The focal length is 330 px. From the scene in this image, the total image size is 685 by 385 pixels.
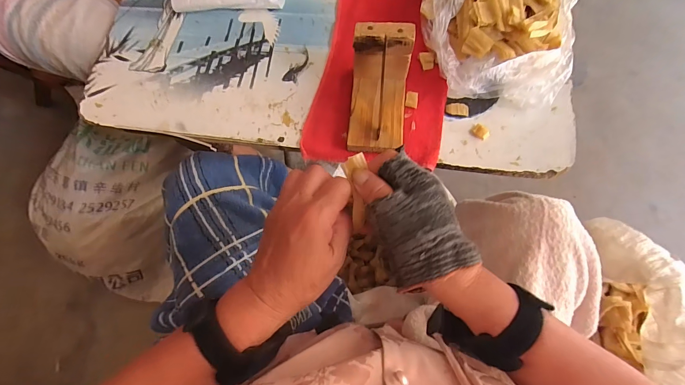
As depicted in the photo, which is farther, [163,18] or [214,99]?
[163,18]

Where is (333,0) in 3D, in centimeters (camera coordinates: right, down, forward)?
(-1.3, -25.8, 44.3)

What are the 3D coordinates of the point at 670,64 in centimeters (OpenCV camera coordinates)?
(92.3, -35.9, 92.5)

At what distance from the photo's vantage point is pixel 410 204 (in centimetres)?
24.4

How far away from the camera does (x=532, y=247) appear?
0.361 meters

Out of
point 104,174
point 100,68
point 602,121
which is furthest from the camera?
point 602,121

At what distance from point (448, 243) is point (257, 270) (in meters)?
0.153

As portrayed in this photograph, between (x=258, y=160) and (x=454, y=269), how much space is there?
32.3 centimetres

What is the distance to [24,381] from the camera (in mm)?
763

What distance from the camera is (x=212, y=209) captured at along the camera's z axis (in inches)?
15.56

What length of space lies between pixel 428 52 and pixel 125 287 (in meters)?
0.807

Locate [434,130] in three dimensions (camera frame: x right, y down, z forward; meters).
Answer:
(0.105, -0.070, 0.372)

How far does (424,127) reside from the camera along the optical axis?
37.3cm

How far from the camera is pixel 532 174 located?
0.357 m

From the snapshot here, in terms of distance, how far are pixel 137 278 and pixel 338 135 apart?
66.7 cm

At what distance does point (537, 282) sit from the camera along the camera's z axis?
346 millimetres

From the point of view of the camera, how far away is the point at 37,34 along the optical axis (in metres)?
0.483

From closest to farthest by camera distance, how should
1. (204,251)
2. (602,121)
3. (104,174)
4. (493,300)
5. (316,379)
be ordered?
(316,379) → (493,300) → (204,251) → (104,174) → (602,121)

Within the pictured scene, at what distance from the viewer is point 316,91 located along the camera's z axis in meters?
0.401

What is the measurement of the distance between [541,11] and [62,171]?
0.857 m

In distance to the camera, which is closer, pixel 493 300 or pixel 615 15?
pixel 493 300

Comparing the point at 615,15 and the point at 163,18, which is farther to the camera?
the point at 615,15

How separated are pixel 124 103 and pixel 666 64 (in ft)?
4.307
